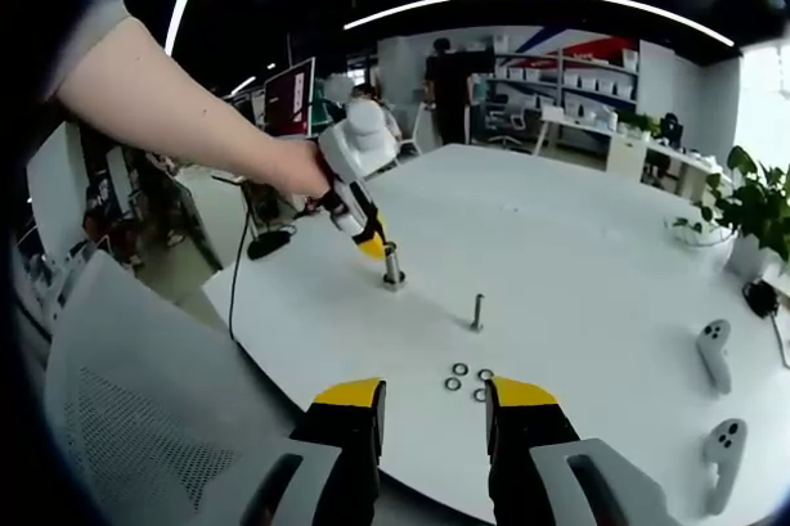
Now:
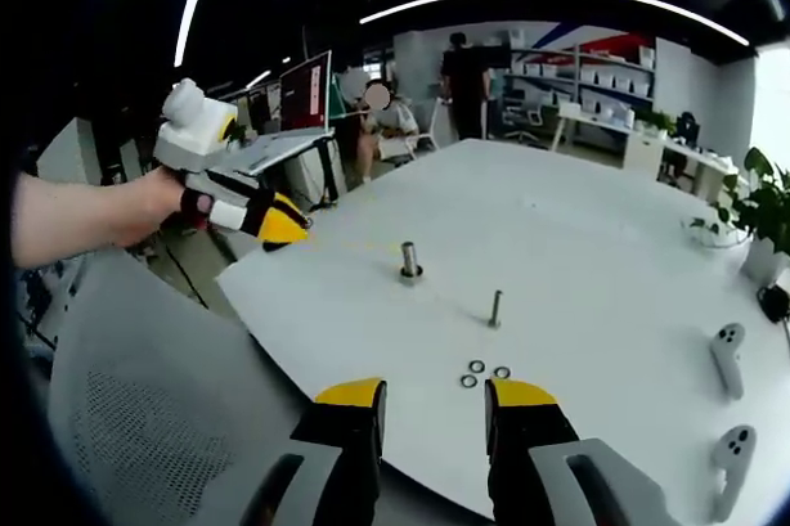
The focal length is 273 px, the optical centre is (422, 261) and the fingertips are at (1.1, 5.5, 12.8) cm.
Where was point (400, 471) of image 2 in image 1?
[391, 476]
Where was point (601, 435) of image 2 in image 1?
[599, 435]
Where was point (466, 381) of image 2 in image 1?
[450, 383]
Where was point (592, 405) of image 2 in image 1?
[583, 401]
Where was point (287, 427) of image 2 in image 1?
[277, 436]
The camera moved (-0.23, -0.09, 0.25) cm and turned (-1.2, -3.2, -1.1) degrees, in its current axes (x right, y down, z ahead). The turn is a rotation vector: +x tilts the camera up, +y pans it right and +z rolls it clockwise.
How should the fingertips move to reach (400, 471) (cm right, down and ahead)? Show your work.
In image 1: (391, 476)
Lens distortion: too large to triangulate
Depth by eye: about 19.7 cm
Right of the camera: about -2.1 cm
Down from the camera: about 19.6 cm
Offset = (right, down, depth) - fingertips = (-2.1, 19.6, 19.7) - (1.1, 5.5, 12.8) = (-3.2, 14.1, 6.9) cm
Would the fingertips close on that exact spot? no
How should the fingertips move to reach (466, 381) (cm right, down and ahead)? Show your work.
In image 1: (450, 383)
Lens distortion: small
Without the rotation = (450, 383) rotated by (1.2, 3.2, 1.1) degrees = (463, 378)
Parallax in x = 463 - 466 = -3 px, too small to triangulate
Depth by eye: about 27.3 cm
Right of the camera: about 4.7 cm
Down from the camera: about 13.0 cm
Offset = (right, down, depth) - fingertips = (4.7, 13.0, 27.3) - (1.1, 5.5, 12.8) = (3.6, 7.5, 14.5) cm
Would the fingertips close on that exact spot? no
